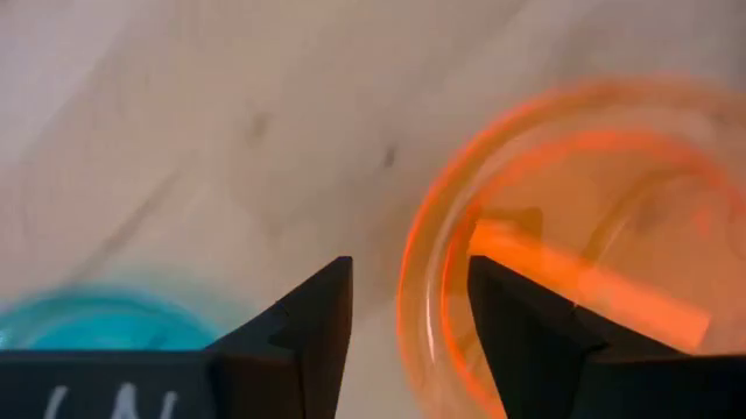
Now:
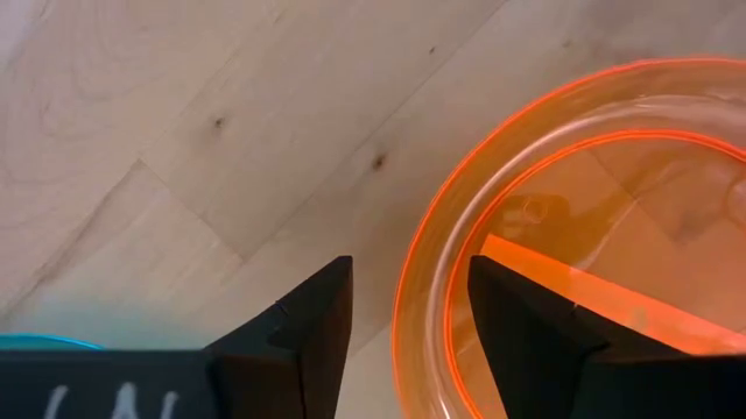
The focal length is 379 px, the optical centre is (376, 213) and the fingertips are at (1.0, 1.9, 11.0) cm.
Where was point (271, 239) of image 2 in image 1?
[296, 220]
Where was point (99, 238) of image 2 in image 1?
[158, 217]
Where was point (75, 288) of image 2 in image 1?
[136, 257]
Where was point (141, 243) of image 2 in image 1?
[191, 223]
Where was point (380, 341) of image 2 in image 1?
[385, 315]
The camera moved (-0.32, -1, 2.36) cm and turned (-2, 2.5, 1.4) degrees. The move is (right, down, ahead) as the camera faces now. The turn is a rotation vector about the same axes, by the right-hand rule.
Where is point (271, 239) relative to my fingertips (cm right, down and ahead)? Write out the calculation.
Same point in image 1: (296, 220)
Lens distortion: small
With the camera's turn undone = (296, 220) rotated by (2, -2.5, -1.4) degrees = (279, 209)
Disparity in y = 209 − 239 = -30 px
Pixels from centre = 209 − 213 = -4 px
Depth = (focal length × move down − pixels from centre × move ahead) / disparity = (379 × (-1) − (-4) × 2.36) / (-30) = (-379 − (-9.44)) / (-30) = -369.56 / (-30) = 12.3 cm
Right of the camera = (x − centre x) × depth / focal length = (271 − 376) × 12.3 / 379 = -3.4 cm
Down from the camera = (y − centre y) × depth / focal length = (239 − 213) × 12.3 / 379 = 0.8 cm
From the fingertips = (right, down, depth) − fingertips = (-3.4, 0.8, 12.3) − (1.0, 1.9, 11.0) = (-4.4, -1.1, 1.3) cm
Between the fingers? no
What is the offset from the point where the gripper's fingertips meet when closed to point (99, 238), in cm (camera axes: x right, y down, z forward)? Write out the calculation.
Same point in image 1: (158, 217)
Lens distortion: small
With the camera's turn undone = (158, 217) rotated by (2, -2.5, -1.4) degrees = (135, 209)
Disparity in x = 135 − 99 = 36 px
Pixels from centre = 135 − 376 = -241 px
Depth = (focal length × move right − pixels from centre × move ahead) / disparity = (379 × (-0.32) − (-241) × 2.36) / 36 = (-121.28 − (-568.76)) / 36 = 447.48 / 36 = 12.4 cm
Right of the camera = (x − centre x) × depth / focal length = (99 − 376) × 12.4 / 379 = -9.1 cm
Down from the camera = (y − centre y) × depth / focal length = (238 − 213) × 12.4 / 379 = 0.8 cm
From the fingertips = (right, down, depth) − fingertips = (-9.1, 0.8, 12.4) − (1.0, 1.9, 11.0) = (-10.1, -1.1, 1.4) cm
Between the fingers? no
